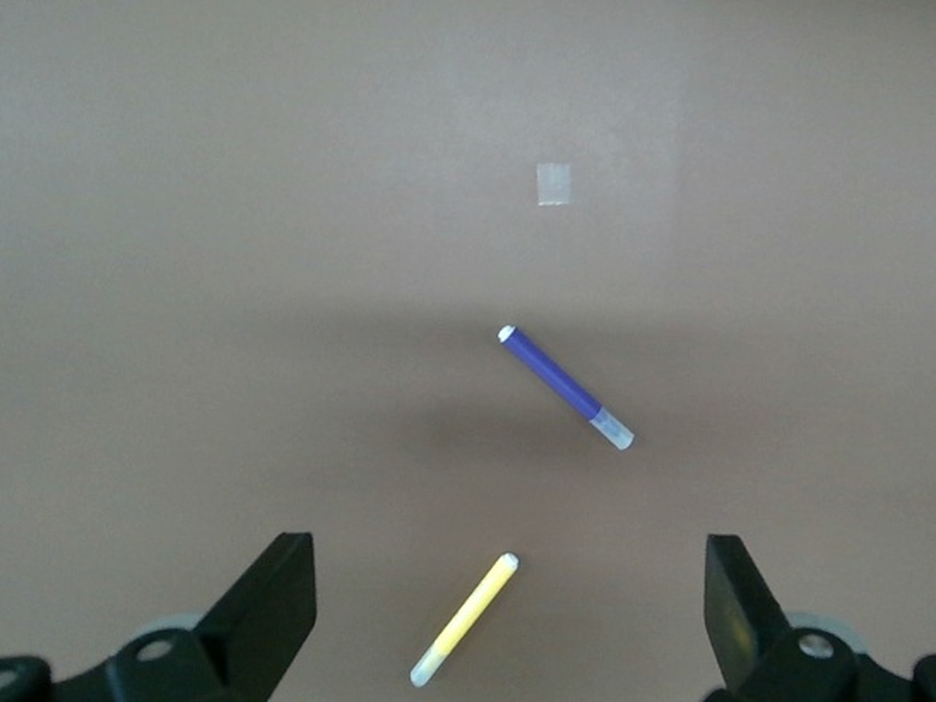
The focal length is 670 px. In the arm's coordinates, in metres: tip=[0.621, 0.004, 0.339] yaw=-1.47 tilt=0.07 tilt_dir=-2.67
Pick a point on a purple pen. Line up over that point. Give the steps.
Purple pen: pixel (565, 386)
Where the gripper would land: (528, 311)
Offset right in the image: about 0.027 m
Offset up in the image: about -0.057 m
Image right, in the arm's axes = (cos(yaw), sin(yaw)) = (cos(-1.47), sin(-1.47)) = (0.101, -0.995)
Image up, in the arm's axes = (-sin(yaw), cos(yaw)) = (0.995, 0.101)
Move = offset right * image right + offset up * image up = 0.027 * (0.101, -0.995) + (-0.057) * (0.995, 0.101) = (-0.054, -0.033) m
Goal = tip + move = (0.621, 0.004) + (-0.054, -0.033) = (0.567, -0.029) m
Length of the move = sqrt((-0.054)^2 + (-0.033)^2) = 0.063 m
Already lined up (within 0.02 m)? 0.063 >= 0.02, so no
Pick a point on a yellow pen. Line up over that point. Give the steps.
Yellow pen: pixel (464, 620)
Where the gripper would land: (528, 311)
Offset right in the image: about -0.056 m
Offset up in the image: about -0.247 m
Image right, in the arm's axes = (cos(yaw), sin(yaw)) = (cos(-1.47), sin(-1.47)) = (0.101, -0.995)
Image up, in the arm's axes = (-sin(yaw), cos(yaw)) = (0.995, 0.101)
Move = offset right * image right + offset up * image up = -0.056 * (0.101, -0.995) + (-0.247) * (0.995, 0.101) = (-0.251, 0.031) m
Goal = tip + move = (0.621, 0.004) + (-0.251, 0.031) = (0.370, 0.035) m
Length of the move = sqrt((-0.251)^2 + 0.031^2) = 0.253 m
Already lined up (within 0.02 m)? 0.253 >= 0.02, so no
